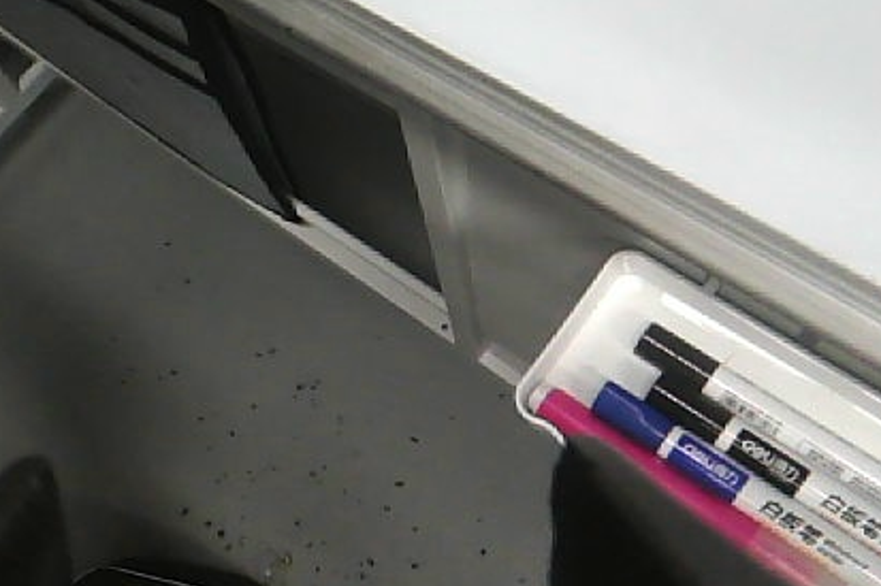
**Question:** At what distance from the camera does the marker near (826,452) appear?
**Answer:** around 0.403 m

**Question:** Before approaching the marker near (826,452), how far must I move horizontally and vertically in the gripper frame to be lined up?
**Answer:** right: 0.204 m / down: 0.146 m

